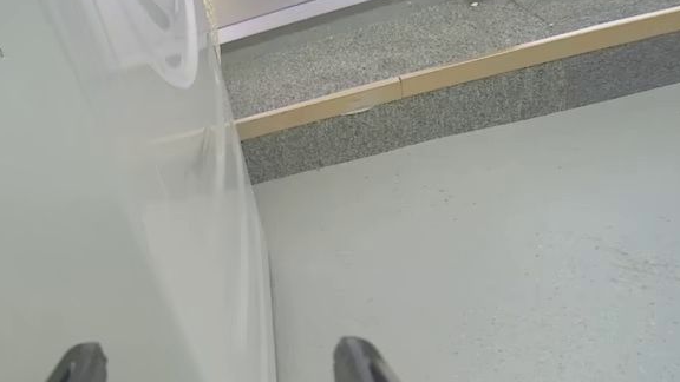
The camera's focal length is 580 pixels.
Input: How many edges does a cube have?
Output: Twelve edges
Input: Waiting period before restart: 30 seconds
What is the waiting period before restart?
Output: 30 seconds
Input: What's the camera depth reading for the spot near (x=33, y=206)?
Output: 21.9 cm from the camera.
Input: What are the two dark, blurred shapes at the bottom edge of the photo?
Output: They appear to be the tips of the gripper's fingers.
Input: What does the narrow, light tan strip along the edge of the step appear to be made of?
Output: Wood
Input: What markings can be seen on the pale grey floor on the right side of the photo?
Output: The floor has small scattered specks and scuff marks.
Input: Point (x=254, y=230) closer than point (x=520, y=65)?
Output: yep
